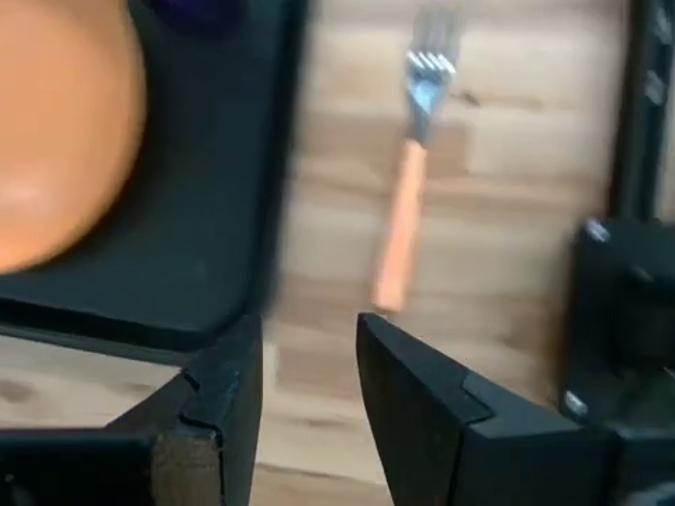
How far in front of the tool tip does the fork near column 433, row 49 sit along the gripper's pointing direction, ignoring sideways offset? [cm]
24 cm.
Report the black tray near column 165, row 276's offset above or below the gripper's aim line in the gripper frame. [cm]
8 cm down.
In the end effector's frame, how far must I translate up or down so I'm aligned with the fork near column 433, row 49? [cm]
8 cm up.
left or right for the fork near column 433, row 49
Right.
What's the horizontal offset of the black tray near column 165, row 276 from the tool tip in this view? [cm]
9 cm to the left.
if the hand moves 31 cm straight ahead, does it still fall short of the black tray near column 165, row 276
No.
